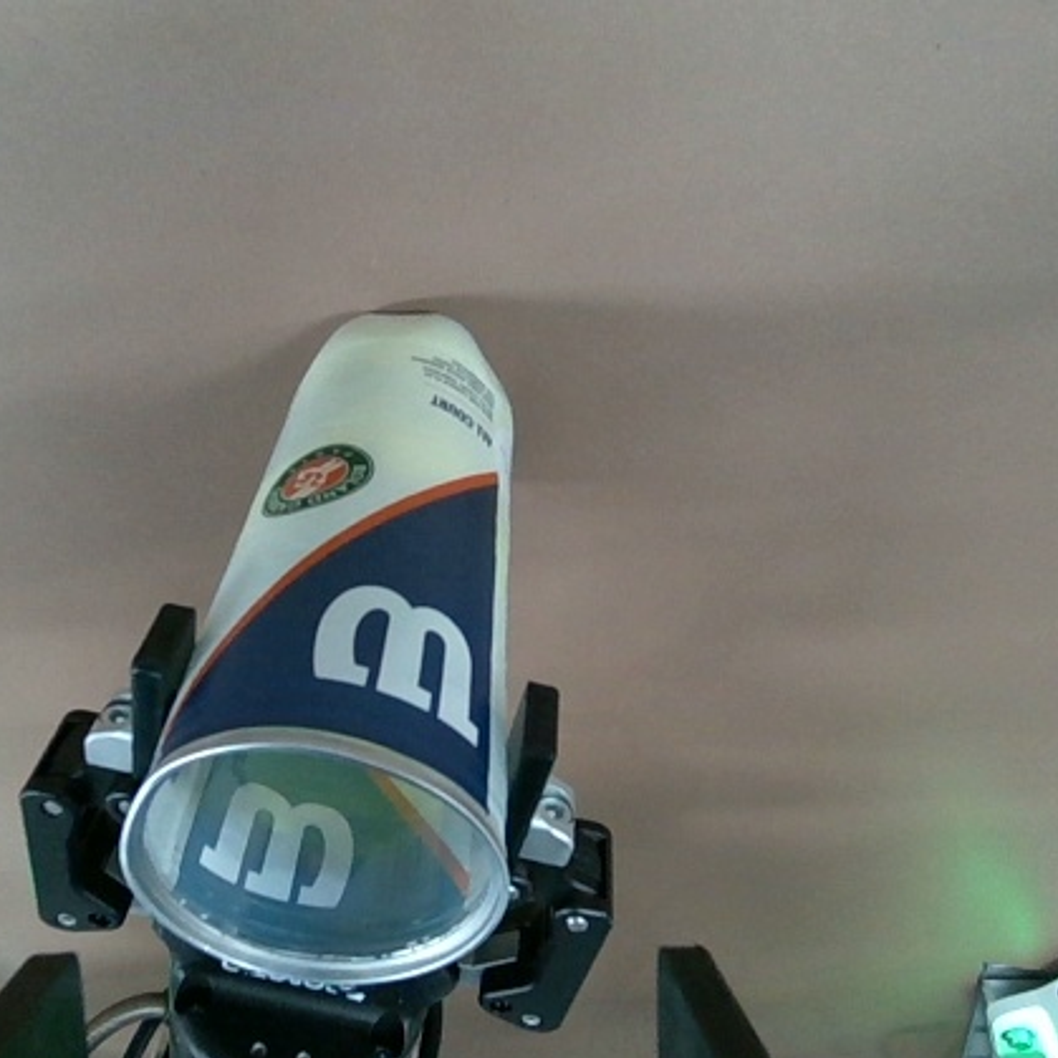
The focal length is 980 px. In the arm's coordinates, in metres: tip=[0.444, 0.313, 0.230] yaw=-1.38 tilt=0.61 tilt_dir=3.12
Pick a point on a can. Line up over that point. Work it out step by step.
Can: pixel (382, 556)
Spot straight below the gripper: (402, 814)
Gap right in the image: about -0.011 m
Gap up in the image: about 0.023 m
Image right, in the arm's axes = (cos(yaw), sin(yaw)) = (cos(-1.38), sin(-1.38)) = (0.190, -0.982)
Image up, in the arm's axes = (-sin(yaw), cos(yaw)) = (0.982, 0.190)
Move = gap right * image right + gap up * image up = -0.011 * (0.190, -0.982) + 0.023 * (0.982, 0.190) = (0.020, 0.015) m
New position = tip + move = (0.444, 0.313) + (0.020, 0.015) = (0.464, 0.328) m
Length of the move = sqrt(0.020^2 + 0.015^2) = 0.025 m
Lined up before moving (within 0.02 m)? 0.025 >= 0.02, so no
